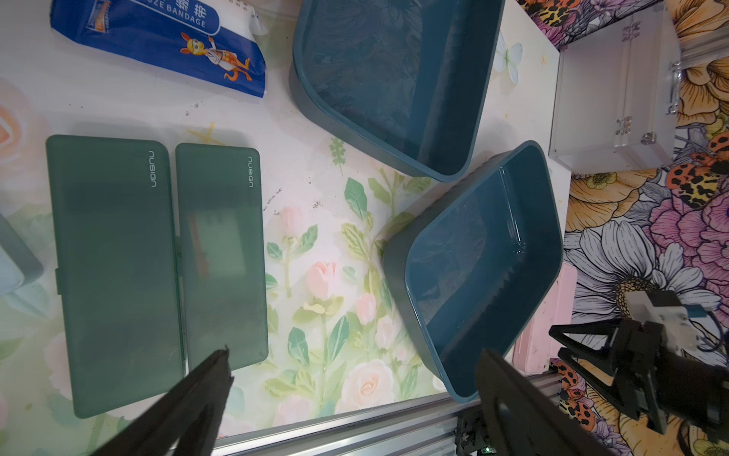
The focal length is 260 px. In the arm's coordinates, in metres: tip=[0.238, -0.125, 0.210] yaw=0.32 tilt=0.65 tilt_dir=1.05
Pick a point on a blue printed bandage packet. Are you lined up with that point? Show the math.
Blue printed bandage packet: at (158, 43)
Going straight down, the gripper lands at: (266, 267)
Error right in the picture ≈ -0.079 m
Error up in the picture ≈ 0.180 m
Picture right, in the arm's axes = (cos(yaw), sin(yaw)) = (cos(0.32), sin(0.32)) = (0.949, 0.315)
Picture up, in the arm's axes = (-sin(yaw), cos(yaw)) = (-0.315, 0.949)
Move = error right × picture right + error up × picture up = -0.079 × (0.949, 0.315) + 0.180 × (-0.315, 0.949) = (-0.132, 0.146) m
Goal = tip + move = (0.238, -0.125) + (-0.132, 0.146) = (0.106, 0.021) m
Distance to move = √((-0.132)² + 0.146²) = 0.197 m
Lined up (within 0.02 m)? 0.197 ≥ 0.02, so no
